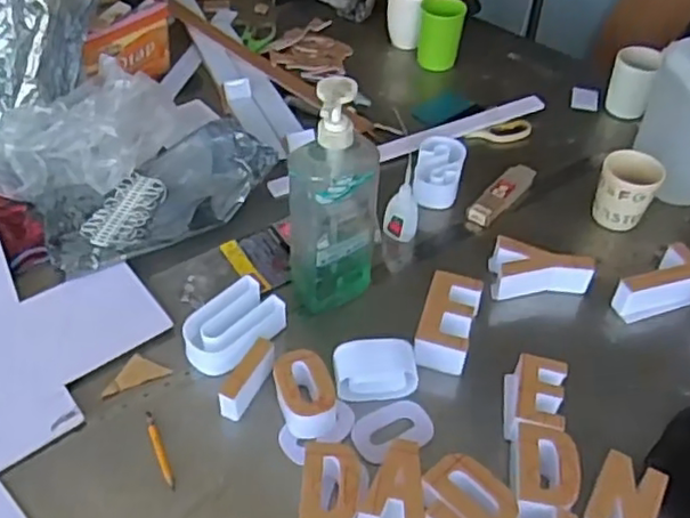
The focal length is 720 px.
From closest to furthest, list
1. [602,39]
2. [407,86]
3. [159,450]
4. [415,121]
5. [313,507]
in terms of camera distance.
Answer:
[313,507]
[159,450]
[415,121]
[407,86]
[602,39]

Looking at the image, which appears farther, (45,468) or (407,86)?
(407,86)

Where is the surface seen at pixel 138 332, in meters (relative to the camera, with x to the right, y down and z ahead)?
(-0.236, 0.084, 0.805)

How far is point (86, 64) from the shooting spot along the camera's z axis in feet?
3.498

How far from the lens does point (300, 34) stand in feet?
4.180

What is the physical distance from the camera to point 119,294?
83.8 cm

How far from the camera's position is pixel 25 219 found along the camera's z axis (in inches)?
35.76

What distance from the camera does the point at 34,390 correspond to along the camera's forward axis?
747 millimetres

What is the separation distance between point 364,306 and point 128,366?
0.362 metres

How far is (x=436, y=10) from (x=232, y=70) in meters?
0.349

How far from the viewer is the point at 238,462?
709 millimetres

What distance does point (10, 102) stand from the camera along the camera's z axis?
95.9 cm

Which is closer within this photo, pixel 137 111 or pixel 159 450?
pixel 159 450

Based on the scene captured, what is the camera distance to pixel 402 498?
2.133 feet

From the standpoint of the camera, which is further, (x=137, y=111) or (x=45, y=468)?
(x=137, y=111)

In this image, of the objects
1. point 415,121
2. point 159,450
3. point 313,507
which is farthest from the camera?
point 415,121

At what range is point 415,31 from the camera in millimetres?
1256

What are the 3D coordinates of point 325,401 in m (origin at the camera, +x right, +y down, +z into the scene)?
(-0.020, 0.143, 0.720)

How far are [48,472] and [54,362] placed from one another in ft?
0.426

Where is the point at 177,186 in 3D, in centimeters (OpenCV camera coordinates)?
(-23.4, -10.1, 98.9)

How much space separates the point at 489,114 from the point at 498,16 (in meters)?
0.910

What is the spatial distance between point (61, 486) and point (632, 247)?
0.766 metres

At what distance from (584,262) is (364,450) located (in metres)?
0.360
